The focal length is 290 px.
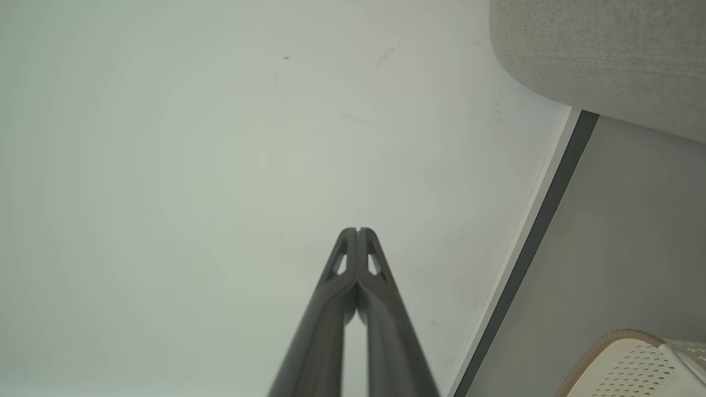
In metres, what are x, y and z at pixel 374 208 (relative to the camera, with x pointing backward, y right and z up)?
(-0.606, 0.043, -0.022)

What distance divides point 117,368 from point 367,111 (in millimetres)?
1024

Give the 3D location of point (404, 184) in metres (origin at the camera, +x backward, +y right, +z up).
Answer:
(-0.585, 0.102, 0.028)

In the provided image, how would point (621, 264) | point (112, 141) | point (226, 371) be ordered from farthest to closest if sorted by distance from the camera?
point (226, 371)
point (112, 141)
point (621, 264)

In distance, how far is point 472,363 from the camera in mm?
807

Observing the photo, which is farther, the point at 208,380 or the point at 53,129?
the point at 208,380

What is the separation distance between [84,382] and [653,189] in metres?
1.519

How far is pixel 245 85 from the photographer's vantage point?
508 millimetres

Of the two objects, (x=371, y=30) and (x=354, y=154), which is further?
(x=354, y=154)

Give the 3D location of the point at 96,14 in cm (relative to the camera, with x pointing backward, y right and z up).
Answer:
(-46.0, -40.7, 29.2)

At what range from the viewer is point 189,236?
2.068 feet

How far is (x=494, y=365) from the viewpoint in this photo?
79.5cm

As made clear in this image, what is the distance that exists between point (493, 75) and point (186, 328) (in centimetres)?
91.6

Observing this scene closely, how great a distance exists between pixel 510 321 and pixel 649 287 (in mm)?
389

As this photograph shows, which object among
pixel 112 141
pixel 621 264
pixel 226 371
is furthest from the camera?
pixel 226 371

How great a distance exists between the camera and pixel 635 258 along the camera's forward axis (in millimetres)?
446

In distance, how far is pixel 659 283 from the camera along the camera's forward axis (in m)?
0.402

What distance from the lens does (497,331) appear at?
2.503ft

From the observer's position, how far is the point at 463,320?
743 mm

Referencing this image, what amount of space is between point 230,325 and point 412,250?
1.691 feet

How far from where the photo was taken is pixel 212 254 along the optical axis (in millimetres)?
650

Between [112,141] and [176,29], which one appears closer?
[176,29]

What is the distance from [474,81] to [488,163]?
0.157 metres
